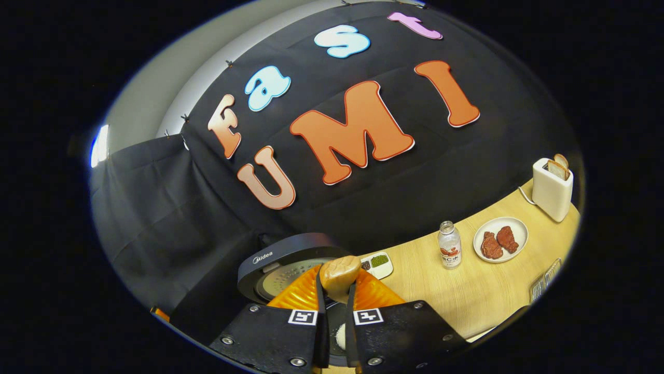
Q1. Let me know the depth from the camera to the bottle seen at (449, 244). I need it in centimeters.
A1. Approximately 33 centimeters.

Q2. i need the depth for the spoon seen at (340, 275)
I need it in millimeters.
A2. The spoon seen at (340, 275) sits about 101 millimeters away.

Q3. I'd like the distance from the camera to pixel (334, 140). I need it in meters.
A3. Its depth is about 0.56 meters.

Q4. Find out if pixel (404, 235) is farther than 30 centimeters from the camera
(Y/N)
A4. Y

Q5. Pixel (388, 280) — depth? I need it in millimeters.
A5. Somewhere near 470 millimeters.

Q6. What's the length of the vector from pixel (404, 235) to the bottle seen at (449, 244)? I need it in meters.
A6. Estimated: 0.33 meters.

